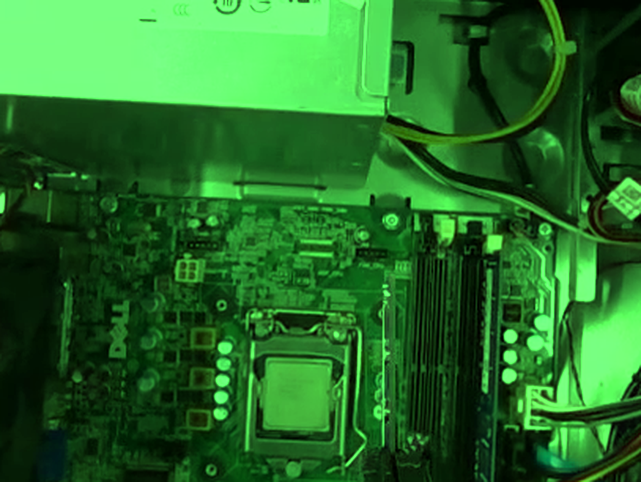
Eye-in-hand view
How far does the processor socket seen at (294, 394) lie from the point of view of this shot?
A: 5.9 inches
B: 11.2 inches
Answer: B
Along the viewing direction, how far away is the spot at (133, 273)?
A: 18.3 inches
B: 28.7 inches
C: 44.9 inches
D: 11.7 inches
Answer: D
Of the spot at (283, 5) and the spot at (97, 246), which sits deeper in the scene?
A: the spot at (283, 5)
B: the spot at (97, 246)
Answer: B
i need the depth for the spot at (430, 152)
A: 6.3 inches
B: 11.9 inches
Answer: B
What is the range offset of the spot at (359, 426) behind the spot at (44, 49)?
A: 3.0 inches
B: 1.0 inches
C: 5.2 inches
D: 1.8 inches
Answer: C
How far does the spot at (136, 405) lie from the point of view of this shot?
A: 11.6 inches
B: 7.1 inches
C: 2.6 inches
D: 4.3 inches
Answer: A
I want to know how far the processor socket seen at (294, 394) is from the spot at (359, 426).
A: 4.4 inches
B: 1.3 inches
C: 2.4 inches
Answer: B
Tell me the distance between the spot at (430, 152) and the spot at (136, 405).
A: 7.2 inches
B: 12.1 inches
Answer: A
